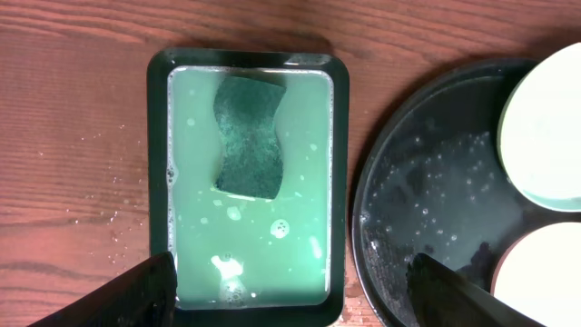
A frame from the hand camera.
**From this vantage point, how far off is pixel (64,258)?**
Maybe 302 mm.

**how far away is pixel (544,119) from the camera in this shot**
I'd say 336 mm.

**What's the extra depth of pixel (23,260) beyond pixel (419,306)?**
210 mm farther.

